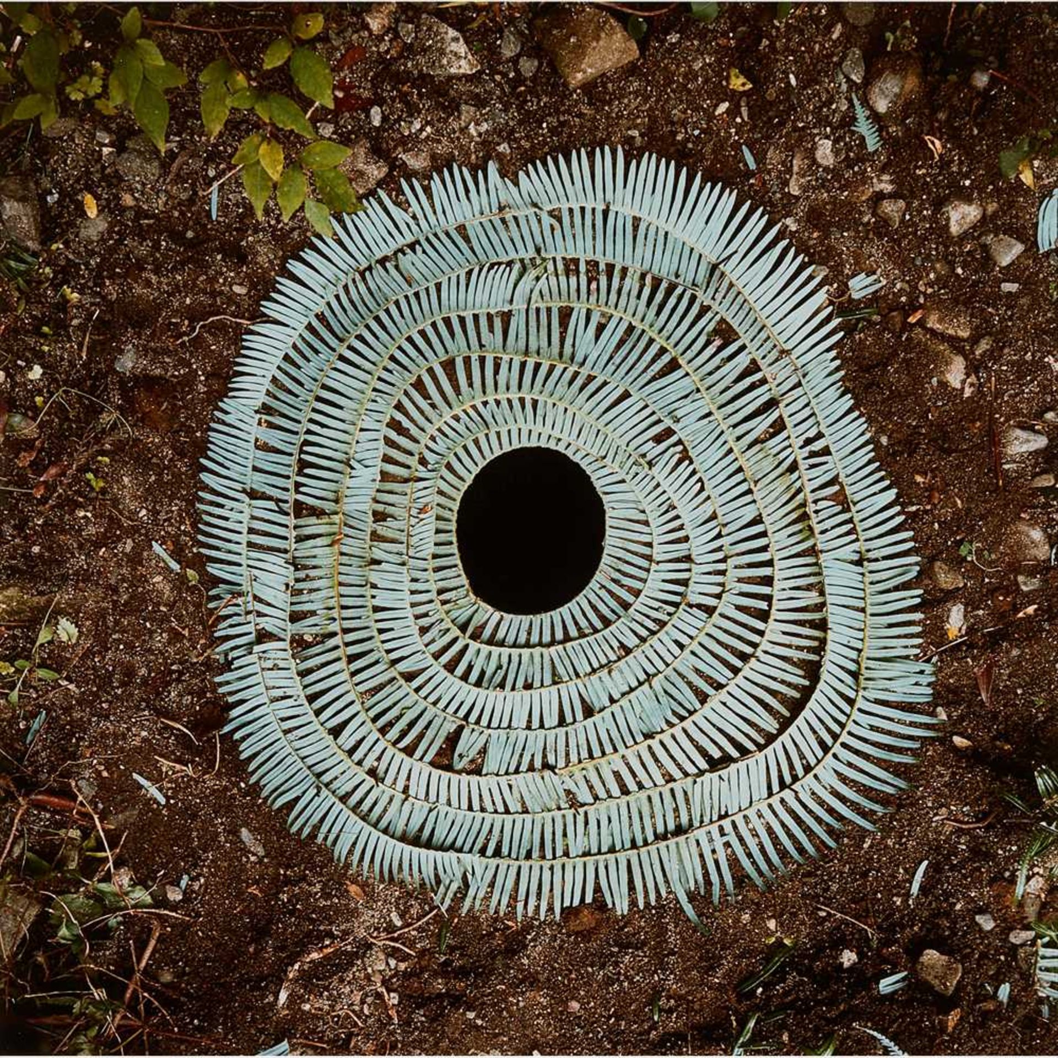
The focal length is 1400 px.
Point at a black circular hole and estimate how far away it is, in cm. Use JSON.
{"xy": [530, 530], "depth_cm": 113.0}
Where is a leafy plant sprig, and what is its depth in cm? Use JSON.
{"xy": [284, 118], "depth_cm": 107.7}
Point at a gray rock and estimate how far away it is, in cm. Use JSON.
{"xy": [584, 42], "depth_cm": 115.6}
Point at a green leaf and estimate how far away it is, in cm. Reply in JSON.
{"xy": [151, 113], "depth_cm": 105.3}
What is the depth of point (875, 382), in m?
1.18
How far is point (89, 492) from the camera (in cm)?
120.1
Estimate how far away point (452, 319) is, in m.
1.15
